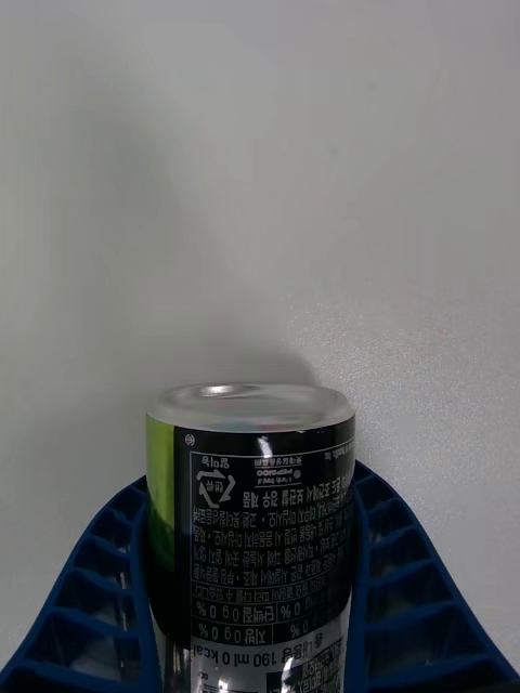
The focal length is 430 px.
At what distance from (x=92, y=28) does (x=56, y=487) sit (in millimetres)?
149

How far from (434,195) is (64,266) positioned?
11.7cm

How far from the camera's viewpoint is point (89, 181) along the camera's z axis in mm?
137

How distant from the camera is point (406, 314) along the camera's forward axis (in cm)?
12.6

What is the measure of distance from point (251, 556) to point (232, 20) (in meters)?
0.158

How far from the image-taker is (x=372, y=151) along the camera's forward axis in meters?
0.131

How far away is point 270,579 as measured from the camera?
92mm

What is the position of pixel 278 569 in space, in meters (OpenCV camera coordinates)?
(0.004, 0.048, 0.093)

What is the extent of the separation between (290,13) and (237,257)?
0.081m

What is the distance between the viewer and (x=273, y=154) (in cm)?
13.3

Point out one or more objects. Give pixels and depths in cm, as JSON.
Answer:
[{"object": "can", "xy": [256, 521], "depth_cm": 9.2}]

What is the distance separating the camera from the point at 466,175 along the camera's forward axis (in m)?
0.127

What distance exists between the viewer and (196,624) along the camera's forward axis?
0.095m

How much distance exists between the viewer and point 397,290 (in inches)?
4.97

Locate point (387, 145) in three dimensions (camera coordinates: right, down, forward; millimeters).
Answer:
(40, -63, 130)
